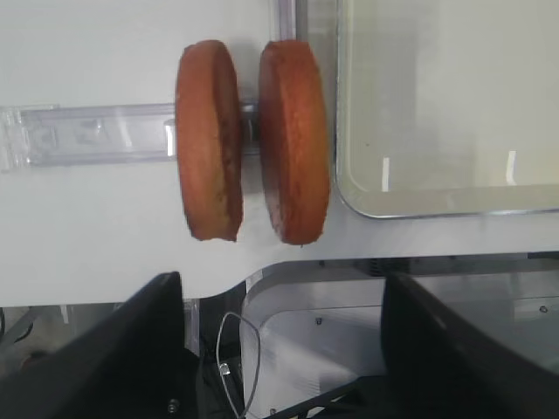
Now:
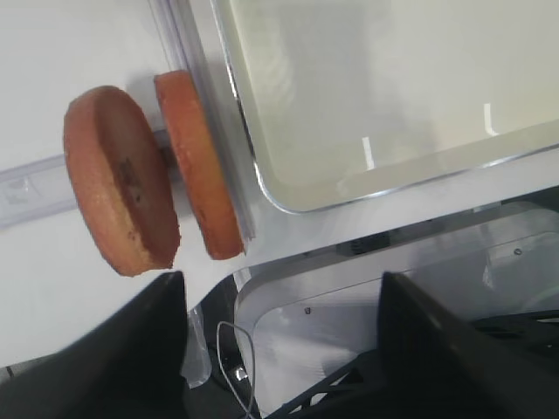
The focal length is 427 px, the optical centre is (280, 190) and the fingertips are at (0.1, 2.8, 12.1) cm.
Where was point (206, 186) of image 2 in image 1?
[310, 161]
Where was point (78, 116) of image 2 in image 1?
[195, 62]
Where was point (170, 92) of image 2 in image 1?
[292, 58]
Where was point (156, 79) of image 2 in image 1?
[274, 44]
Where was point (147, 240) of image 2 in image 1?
[229, 205]
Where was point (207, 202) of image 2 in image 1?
[306, 179]
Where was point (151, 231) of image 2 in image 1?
[232, 198]
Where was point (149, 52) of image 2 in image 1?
[255, 21]
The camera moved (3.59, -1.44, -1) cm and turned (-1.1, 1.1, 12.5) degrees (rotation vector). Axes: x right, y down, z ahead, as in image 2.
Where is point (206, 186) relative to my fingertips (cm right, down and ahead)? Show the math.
Match in image 1: (310, 161)
Lens distortion: small
With the camera's turn undone = (310, 161) rotated by (1.1, -1.1, -12.5) degrees = (294, 148)
Parallax in x = 294 - 206 = 88 px
Pixels from centre = 294 - 280 = 14 px
Depth = (focal length × move right - pixels from centre × move ahead) / parallax = (427 × 3.59 - 14 × (-1)) / 88 = (1532.93 - (-14)) / 88 = 1546.93 / 88 = 17.6 cm
Right of the camera = (x - centre x) × depth / focal length = (206 - 280) × 17.6 / 427 = -3.1 cm
Down from the camera = (y - centre y) × depth / focal length = (186 - 190) × 17.6 / 427 = -0.2 cm
From the fingertips = (right, down, depth) - fingertips = (-3.1, -0.2, 17.6) - (0.1, 2.8, 12.1) = (-3.2, -3.0, 5.5) cm
Between the fingers? no
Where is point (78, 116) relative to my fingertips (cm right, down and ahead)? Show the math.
Match in image 1: (195, 62)
Lens distortion: small
With the camera's turn undone = (195, 62) rotated by (1.1, -1.1, -12.5) degrees = (159, 75)
Parallax in x = 159 - 78 = 81 px
Pixels from centre = 159 - 280 = -121 px
Depth = (focal length × move right - pixels from centre × move ahead) / parallax = (427 × 3.59 - (-121) × (-1)) / 81 = (1532.93 - 121) / 81 = 1411.93 / 81 = 17.4 cm
Right of the camera = (x - centre x) × depth / focal length = (78 - 280) × 17.4 / 427 = -8.2 cm
Down from the camera = (y - centre y) × depth / focal length = (116 - 190) × 17.4 / 427 = -3.0 cm
From the fingertips = (right, down, depth) - fingertips = (-8.2, -3.0, 17.4) - (0.1, 2.8, 12.1) = (-8.3, -5.8, 5.3) cm
Between the fingers? no
